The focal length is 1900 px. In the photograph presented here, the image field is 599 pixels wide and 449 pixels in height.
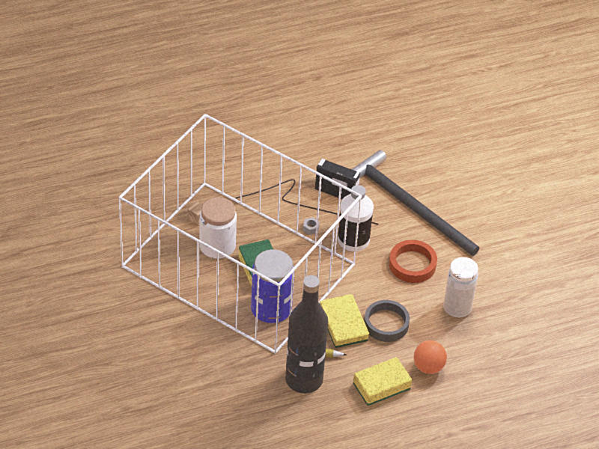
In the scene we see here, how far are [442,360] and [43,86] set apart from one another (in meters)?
1.176

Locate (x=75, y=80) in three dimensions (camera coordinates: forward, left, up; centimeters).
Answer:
(433.7, 51.0, 32.9)

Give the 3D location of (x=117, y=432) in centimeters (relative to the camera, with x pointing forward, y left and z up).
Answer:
(369.0, 35.4, -40.3)

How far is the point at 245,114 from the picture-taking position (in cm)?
428.6

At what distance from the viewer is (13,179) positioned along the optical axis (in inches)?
162.29

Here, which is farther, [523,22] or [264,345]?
[523,22]

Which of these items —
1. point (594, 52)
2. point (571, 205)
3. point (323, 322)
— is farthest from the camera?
point (594, 52)

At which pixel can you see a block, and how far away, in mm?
(195, 212), 4040 mm

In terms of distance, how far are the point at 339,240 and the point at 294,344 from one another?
422mm

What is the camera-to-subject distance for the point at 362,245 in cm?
401.9

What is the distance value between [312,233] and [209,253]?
23.2 cm

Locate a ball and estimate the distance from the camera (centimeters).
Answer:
(430,357), 377.1 centimeters

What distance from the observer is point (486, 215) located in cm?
411.4

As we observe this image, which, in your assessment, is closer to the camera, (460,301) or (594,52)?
(460,301)

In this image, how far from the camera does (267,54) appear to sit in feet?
14.510

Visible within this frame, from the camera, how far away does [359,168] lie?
4.154m

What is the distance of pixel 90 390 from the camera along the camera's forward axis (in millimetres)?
3755

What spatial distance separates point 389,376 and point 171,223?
2.025 feet

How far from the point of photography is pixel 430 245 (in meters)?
4.049
